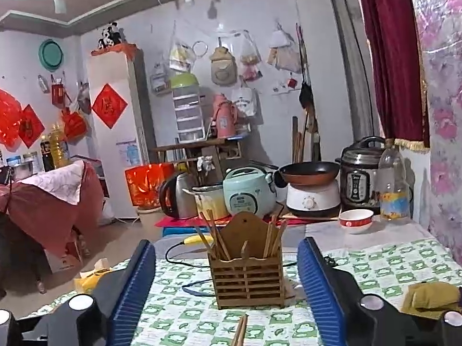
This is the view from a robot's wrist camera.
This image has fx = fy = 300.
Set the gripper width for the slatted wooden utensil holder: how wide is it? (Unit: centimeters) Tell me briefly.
I'd put it at 14.7 cm.
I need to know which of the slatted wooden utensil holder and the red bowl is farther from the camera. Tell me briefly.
The red bowl is farther.
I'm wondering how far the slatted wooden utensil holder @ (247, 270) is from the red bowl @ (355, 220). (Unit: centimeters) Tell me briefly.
They're about 49.0 cm apart.
